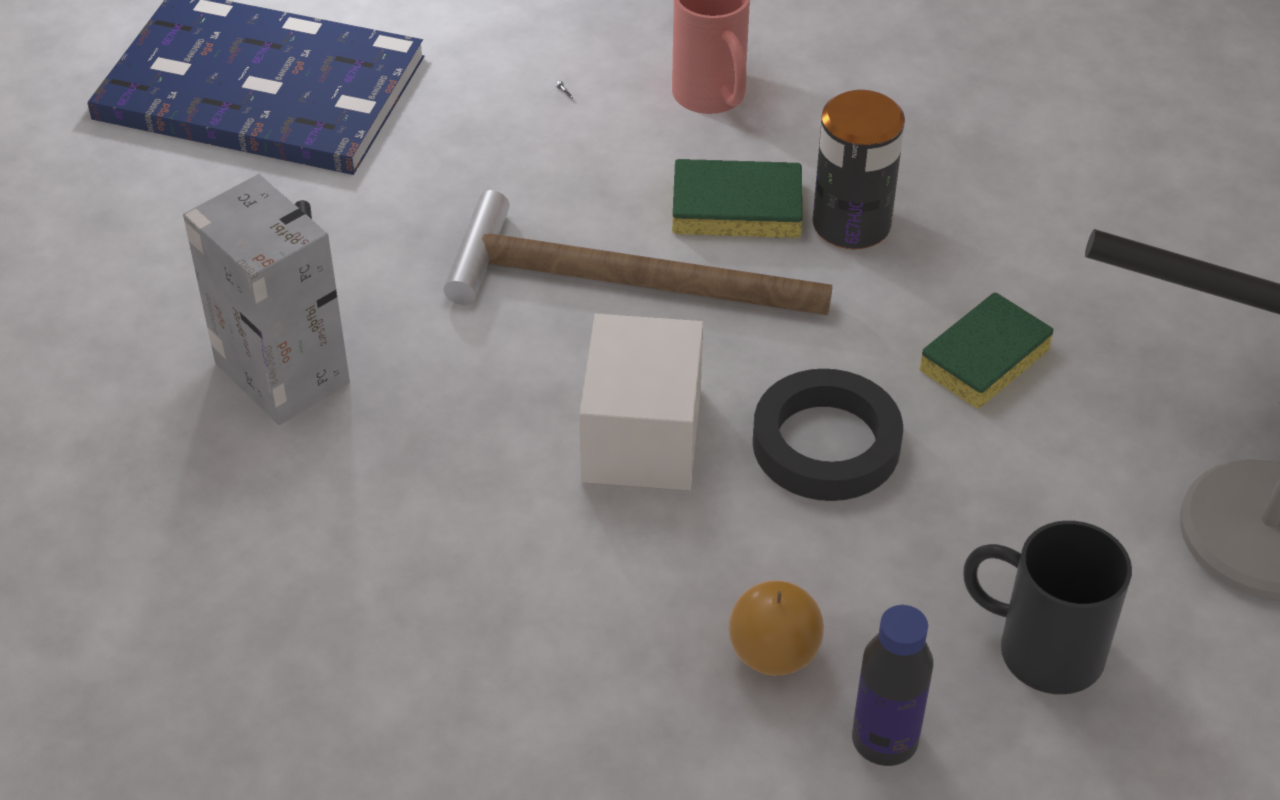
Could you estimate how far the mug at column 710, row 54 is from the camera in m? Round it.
1.8 meters.
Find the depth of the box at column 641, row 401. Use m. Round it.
1.5 meters.
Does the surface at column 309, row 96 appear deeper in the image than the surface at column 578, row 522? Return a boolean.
True
